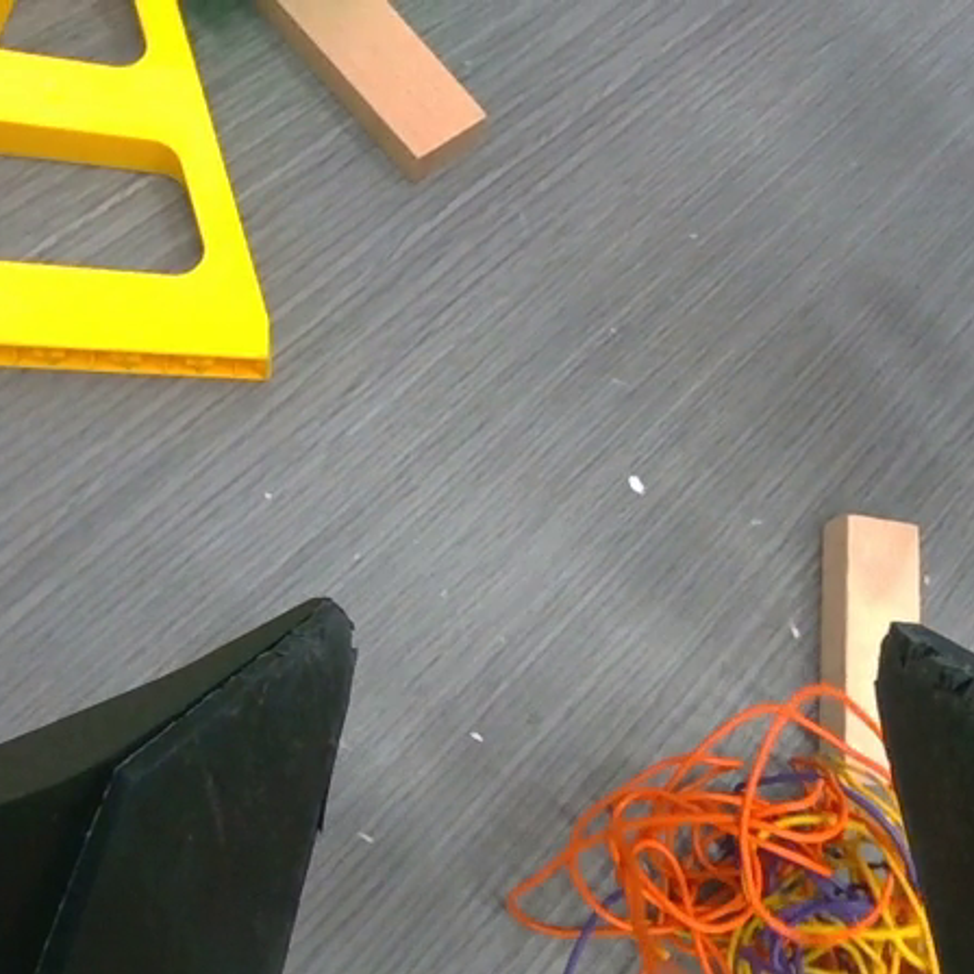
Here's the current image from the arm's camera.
how much to nudge the hand left or right for the small tan wooden block at <390, 81>
Use cm. Round it. Leave out the unit. Positive means right.
Answer:
-6
What's the approach-axis offset to the small tan wooden block at <390, 81> from the fingertips (cm)? Round it. Leave out the unit.
Answer:
17
